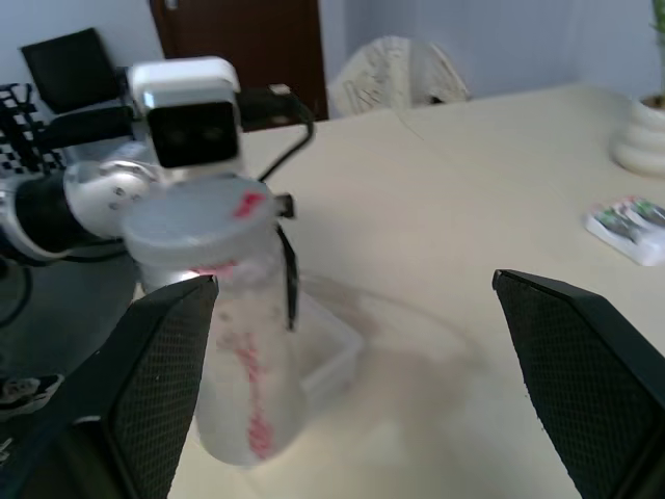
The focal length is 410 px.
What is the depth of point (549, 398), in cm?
8.0
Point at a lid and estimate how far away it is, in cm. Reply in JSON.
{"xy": [211, 220], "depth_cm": 14.4}
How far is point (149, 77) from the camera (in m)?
0.185
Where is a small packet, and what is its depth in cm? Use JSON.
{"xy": [631, 224], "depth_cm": 38.1}
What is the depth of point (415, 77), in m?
1.263
